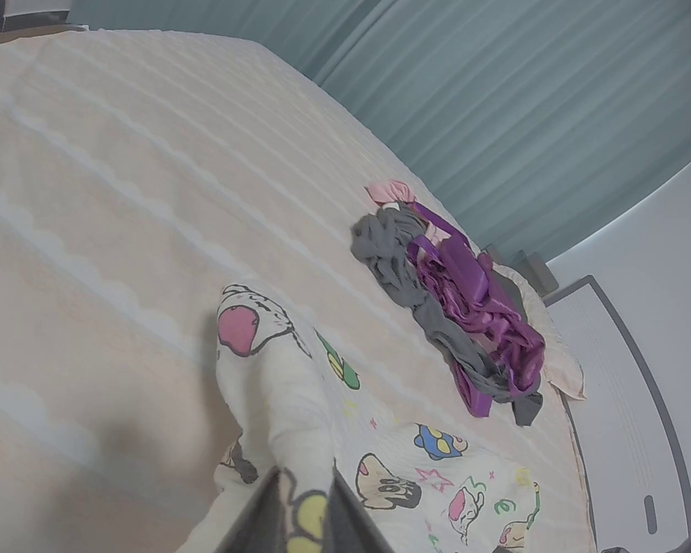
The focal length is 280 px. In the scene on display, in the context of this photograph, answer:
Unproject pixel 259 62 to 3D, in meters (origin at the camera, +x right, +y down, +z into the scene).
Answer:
(-0.221, -0.620, 0.701)

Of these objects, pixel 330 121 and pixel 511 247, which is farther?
pixel 511 247

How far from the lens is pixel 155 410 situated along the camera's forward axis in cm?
10.7

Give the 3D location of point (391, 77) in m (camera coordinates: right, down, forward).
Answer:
(0.237, -0.944, 1.238)

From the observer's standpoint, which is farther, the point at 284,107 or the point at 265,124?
the point at 284,107

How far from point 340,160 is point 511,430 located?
0.599m

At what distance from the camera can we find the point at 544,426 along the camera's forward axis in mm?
637

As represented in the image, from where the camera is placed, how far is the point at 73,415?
78 mm

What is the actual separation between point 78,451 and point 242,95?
0.544 meters

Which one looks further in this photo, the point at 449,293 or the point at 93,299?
the point at 449,293

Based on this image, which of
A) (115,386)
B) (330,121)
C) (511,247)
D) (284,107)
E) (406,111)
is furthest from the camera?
(511,247)

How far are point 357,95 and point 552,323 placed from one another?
149.8 centimetres

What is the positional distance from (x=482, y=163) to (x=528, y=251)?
2.442ft

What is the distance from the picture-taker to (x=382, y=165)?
83.0cm

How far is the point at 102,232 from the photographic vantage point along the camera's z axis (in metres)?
0.139

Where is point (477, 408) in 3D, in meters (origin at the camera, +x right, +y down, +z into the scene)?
(0.186, 0.173, 0.350)

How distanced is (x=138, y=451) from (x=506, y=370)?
0.415 m

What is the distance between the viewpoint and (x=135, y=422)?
9.7 cm

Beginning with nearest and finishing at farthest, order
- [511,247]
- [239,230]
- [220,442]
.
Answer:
[220,442] → [239,230] → [511,247]

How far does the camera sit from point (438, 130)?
1.377 meters

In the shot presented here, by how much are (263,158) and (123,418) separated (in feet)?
1.070

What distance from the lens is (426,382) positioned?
30.7 centimetres

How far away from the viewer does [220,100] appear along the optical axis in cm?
37.3
